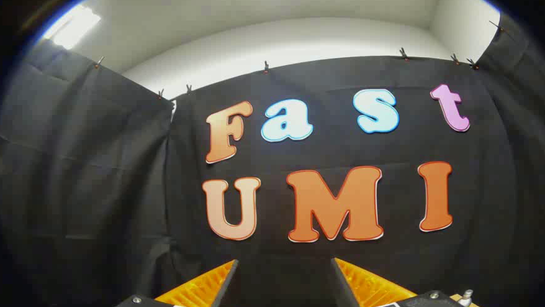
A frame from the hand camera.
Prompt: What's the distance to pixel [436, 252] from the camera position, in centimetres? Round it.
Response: 47 centimetres

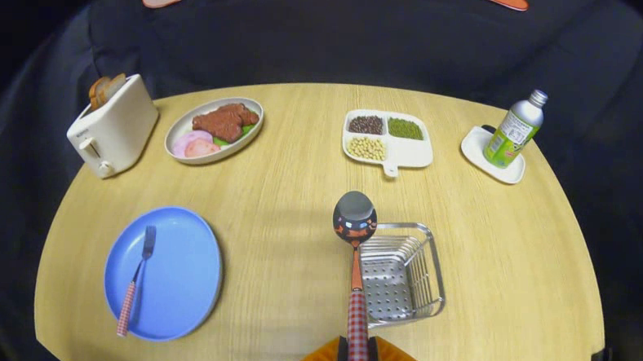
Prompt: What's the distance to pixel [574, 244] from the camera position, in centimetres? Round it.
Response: 31 centimetres

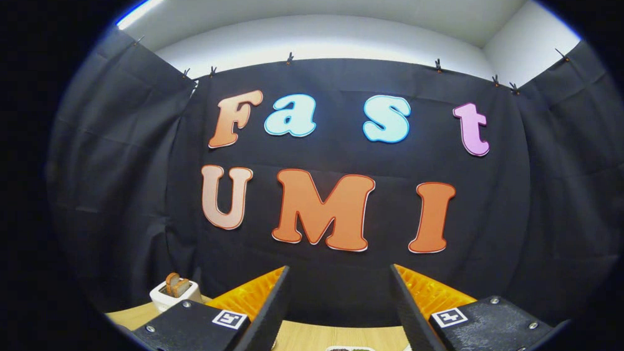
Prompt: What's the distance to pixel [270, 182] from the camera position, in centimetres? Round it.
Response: 78 centimetres

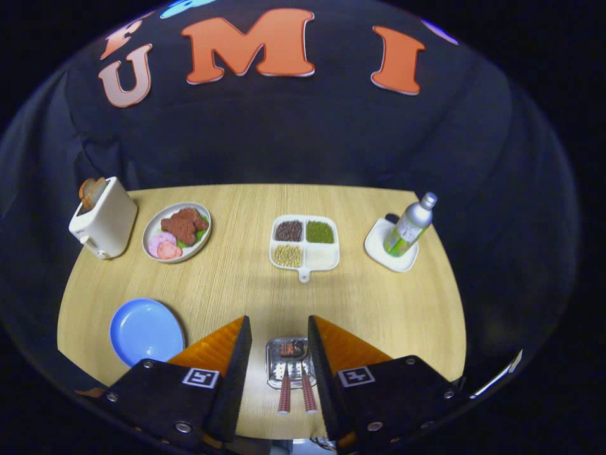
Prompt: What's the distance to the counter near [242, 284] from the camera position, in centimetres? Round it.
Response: 40 centimetres

